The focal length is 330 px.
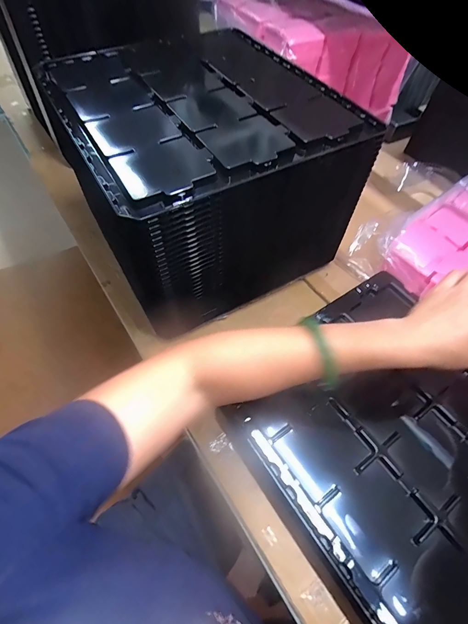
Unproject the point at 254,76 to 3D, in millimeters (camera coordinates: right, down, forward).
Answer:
(28, -321, 450)

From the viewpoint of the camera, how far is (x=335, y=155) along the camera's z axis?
1.263 ft

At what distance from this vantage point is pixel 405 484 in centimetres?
37.3

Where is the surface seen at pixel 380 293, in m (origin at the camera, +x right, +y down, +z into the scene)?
(0.231, -0.029, 0.519)

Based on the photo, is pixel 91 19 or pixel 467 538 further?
pixel 91 19

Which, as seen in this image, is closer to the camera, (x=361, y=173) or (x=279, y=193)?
(x=279, y=193)

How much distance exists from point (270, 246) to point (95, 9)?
0.462m

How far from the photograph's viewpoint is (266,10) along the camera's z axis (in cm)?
60.1

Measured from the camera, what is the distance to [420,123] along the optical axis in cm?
77.1

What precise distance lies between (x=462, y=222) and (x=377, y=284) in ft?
0.721

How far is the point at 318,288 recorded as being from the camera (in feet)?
1.923

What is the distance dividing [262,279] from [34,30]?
54.2 centimetres

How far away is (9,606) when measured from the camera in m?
0.155

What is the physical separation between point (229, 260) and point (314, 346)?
17.3cm

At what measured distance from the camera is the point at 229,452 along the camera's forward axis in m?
0.434

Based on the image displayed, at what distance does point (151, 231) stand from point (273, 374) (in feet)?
0.610

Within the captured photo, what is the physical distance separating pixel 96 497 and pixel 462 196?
29.01 inches

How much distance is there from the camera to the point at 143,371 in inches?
11.99

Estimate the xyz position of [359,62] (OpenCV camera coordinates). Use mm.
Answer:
(232, -462, 612)

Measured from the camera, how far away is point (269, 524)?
0.389 meters

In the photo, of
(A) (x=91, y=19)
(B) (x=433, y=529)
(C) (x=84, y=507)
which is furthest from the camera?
(A) (x=91, y=19)

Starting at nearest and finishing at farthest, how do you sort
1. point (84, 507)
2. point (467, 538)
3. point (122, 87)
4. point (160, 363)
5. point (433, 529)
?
point (84, 507)
point (160, 363)
point (433, 529)
point (467, 538)
point (122, 87)

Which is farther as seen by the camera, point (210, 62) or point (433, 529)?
point (210, 62)
